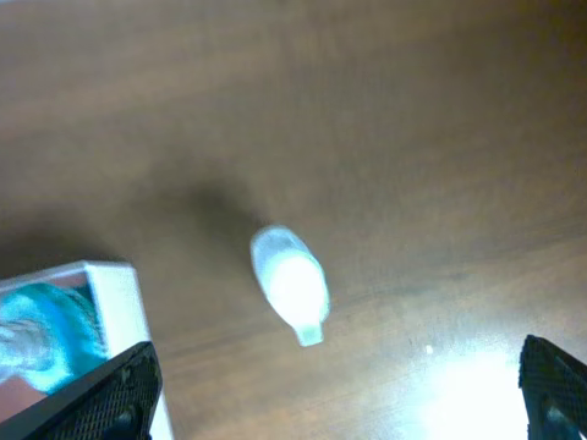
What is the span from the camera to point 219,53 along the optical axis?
17.00 inches

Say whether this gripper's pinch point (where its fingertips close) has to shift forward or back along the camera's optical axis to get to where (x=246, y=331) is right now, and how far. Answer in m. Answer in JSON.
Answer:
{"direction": "forward", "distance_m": 0.301}

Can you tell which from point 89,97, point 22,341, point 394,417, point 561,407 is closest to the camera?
point 561,407

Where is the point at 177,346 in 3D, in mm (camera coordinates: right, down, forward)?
(-110, 122, 391)

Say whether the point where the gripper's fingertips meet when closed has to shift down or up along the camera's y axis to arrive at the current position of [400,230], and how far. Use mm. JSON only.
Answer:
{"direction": "up", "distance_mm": 23}

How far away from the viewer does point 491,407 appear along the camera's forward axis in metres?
0.397

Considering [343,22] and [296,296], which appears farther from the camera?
[343,22]

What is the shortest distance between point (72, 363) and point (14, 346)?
0.048 meters

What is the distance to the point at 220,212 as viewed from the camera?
410 millimetres

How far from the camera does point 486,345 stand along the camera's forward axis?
1.328ft

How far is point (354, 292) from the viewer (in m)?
0.405

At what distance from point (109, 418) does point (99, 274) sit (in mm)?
278

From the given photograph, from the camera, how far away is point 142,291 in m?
0.396

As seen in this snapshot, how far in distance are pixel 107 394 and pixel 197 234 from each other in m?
0.342

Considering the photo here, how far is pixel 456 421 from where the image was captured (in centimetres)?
39.4

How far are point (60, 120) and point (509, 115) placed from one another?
484 millimetres

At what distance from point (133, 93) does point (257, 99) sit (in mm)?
126

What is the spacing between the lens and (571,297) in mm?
415

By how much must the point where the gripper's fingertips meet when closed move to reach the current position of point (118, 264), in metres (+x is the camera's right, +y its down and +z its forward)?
(-0.163, 0.005, 0.271)

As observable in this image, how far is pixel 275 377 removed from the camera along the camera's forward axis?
0.392m

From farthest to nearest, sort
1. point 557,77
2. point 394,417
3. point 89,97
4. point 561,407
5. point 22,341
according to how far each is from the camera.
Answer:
point 557,77, point 89,97, point 394,417, point 22,341, point 561,407

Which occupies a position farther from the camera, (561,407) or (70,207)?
(70,207)

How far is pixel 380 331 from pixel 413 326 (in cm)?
3.6

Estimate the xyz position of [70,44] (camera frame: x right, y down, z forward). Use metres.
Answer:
(-0.229, -0.181, 0.425)

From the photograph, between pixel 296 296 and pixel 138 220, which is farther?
pixel 138 220

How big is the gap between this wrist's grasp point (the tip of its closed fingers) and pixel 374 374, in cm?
33.4

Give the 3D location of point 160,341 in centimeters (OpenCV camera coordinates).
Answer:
(-12.6, 11.7, 39.1)
